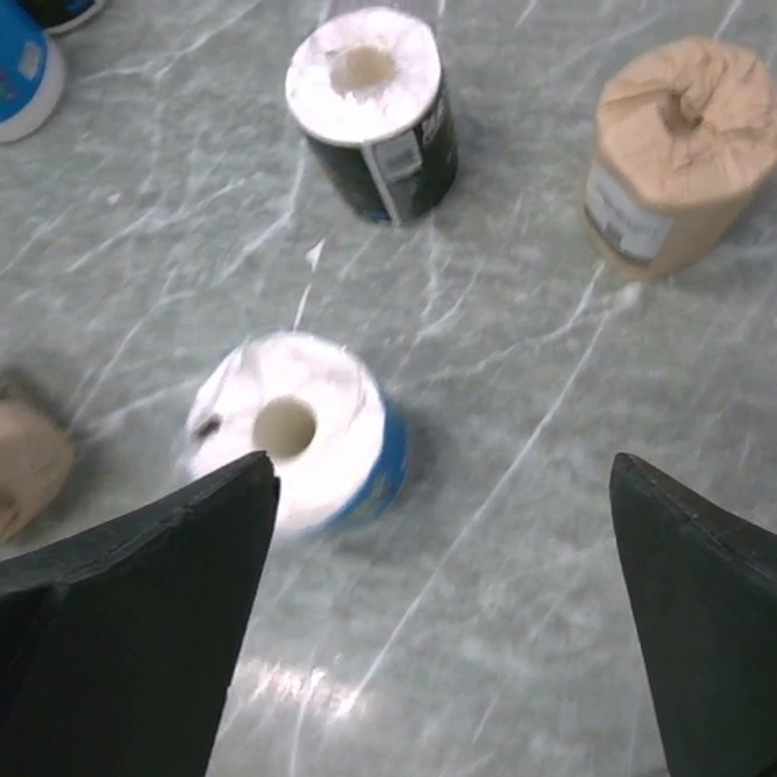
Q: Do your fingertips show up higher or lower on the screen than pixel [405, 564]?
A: higher
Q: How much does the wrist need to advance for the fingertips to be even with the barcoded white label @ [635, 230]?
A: 0.247 m
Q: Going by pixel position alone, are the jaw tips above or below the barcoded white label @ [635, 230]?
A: below
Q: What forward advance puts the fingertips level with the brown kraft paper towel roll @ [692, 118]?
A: 0.273 m
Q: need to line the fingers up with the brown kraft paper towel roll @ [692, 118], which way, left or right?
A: right
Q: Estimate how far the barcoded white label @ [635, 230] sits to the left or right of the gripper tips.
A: right 0.109 m
